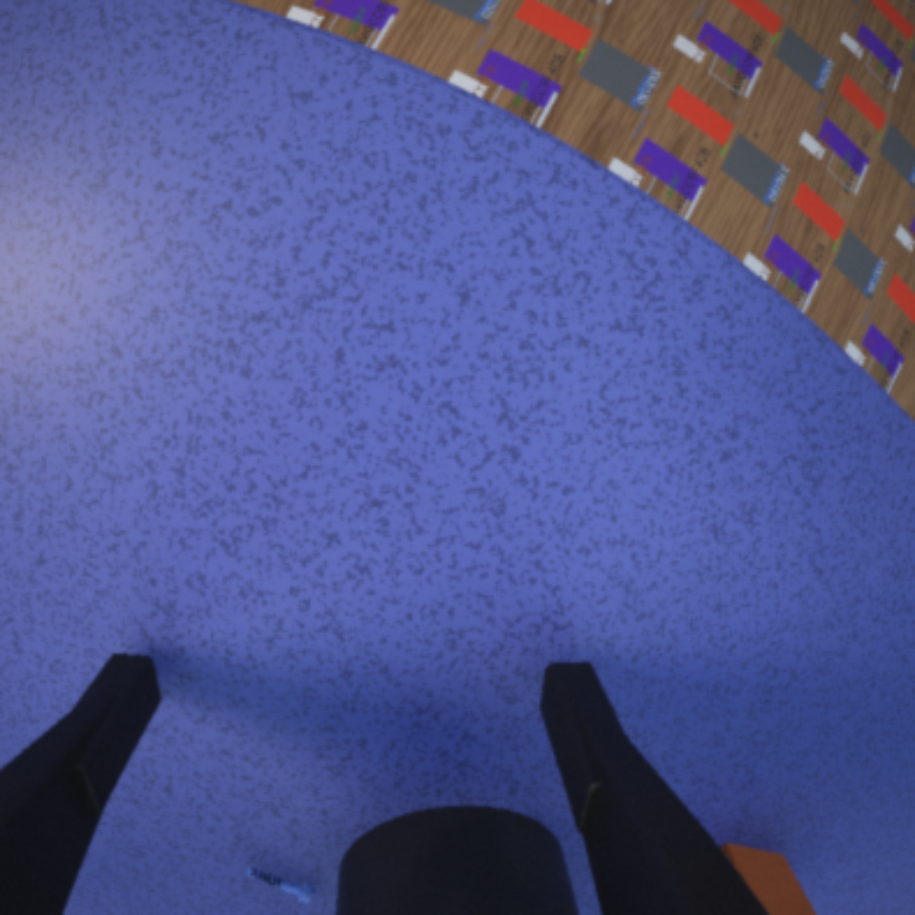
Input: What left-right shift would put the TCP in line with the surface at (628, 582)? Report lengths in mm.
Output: That's 60 millimetres to the right.
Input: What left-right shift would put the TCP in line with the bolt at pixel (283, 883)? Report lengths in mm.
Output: That's 22 millimetres to the left.
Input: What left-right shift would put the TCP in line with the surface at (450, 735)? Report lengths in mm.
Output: That's 23 millimetres to the right.
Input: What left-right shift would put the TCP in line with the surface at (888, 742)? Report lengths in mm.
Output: That's 170 millimetres to the right.
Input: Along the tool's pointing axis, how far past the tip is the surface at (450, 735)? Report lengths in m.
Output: Roughly 0.006 metres.
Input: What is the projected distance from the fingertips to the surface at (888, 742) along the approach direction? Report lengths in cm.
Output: Roughly 0.7 centimetres.
